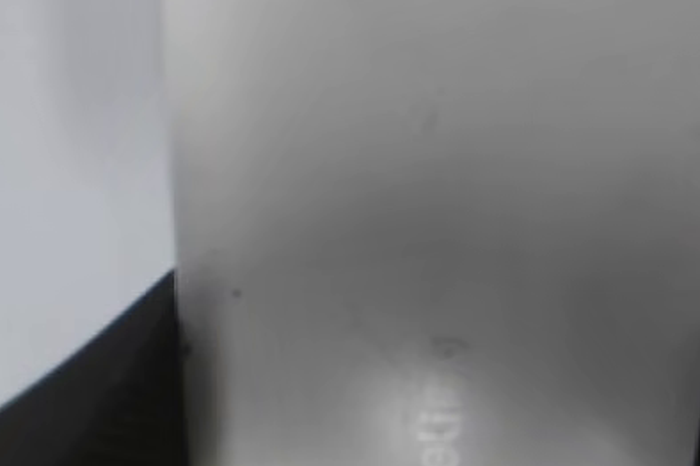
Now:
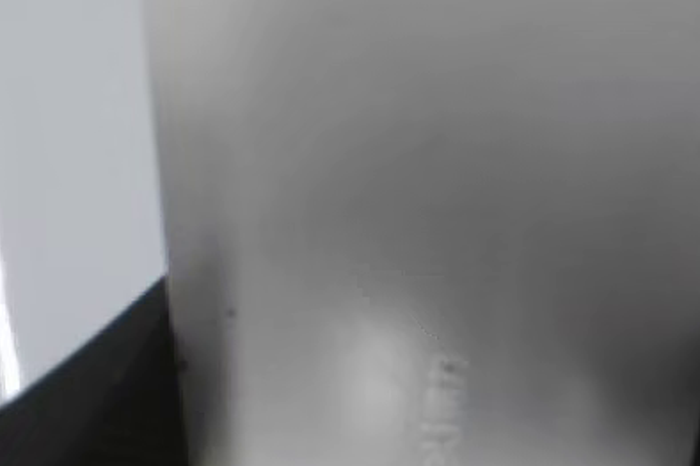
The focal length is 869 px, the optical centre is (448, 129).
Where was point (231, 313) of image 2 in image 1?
moved
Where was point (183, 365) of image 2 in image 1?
on the gripper
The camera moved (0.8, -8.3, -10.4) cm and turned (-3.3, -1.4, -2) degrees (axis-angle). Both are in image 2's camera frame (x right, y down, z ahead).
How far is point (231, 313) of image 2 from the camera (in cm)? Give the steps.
Same point in image 1: it moved, so can't triangulate
Depth by eye ≈ 9.8 cm
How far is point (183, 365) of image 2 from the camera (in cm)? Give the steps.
Same point in image 1: it moves with the camera, so can't triangulate
Depth by eye ≈ 9.9 cm
